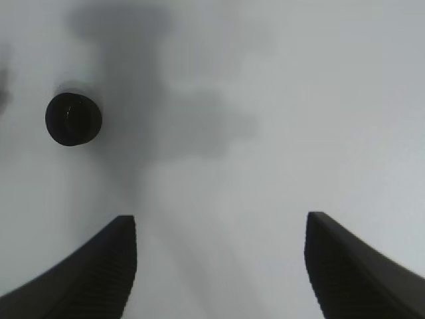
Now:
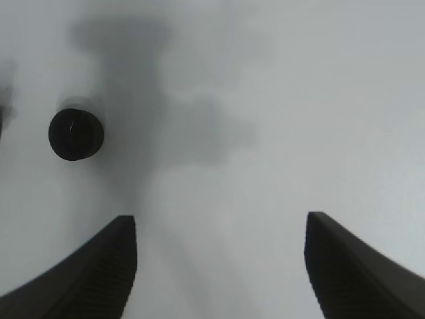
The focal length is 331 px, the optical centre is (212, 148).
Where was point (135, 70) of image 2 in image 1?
[133, 56]
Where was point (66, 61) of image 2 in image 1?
[63, 44]
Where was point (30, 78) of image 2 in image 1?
[26, 61]
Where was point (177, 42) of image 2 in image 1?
[177, 28]
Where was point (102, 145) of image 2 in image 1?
[99, 131]
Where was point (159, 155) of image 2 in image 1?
[156, 142]
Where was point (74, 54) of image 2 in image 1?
[72, 37]
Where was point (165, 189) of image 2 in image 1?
[163, 176]
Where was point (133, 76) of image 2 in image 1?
[131, 62]
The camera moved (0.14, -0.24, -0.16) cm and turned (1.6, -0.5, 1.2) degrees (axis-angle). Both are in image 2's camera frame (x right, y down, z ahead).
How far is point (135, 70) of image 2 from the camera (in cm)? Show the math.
Match in image 1: (133, 56)
Lens distortion: small
Corrected for the turn = (133, 56) rotated by (-1.6, 0.5, -1.2) degrees = (135, 68)
Shift in y = 68 - 70 = -2 px, too small to triangulate
Depth ≈ 34.1 cm
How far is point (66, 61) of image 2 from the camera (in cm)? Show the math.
Match in image 1: (63, 44)
Lens distortion: small
Corrected for the turn = (63, 44) rotated by (-1.6, 0.5, -1.2) degrees = (66, 58)
Shift in y = 58 - 61 = -3 px, too small to triangulate
Depth ≈ 35.4 cm
